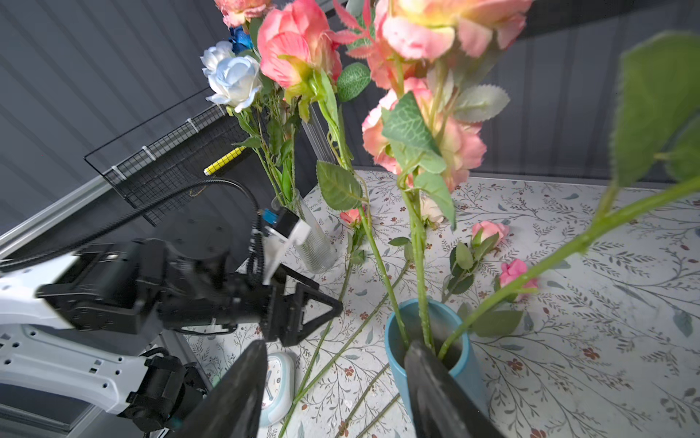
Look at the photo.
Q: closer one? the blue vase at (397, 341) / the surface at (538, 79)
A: the blue vase at (397, 341)
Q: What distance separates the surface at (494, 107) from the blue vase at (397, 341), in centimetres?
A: 19.7 cm
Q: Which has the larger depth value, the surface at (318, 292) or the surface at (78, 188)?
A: the surface at (78, 188)
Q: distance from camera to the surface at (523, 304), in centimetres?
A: 39.3 cm
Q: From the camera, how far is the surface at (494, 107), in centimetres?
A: 13.5 cm
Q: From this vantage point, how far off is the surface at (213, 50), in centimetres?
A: 45.4 cm
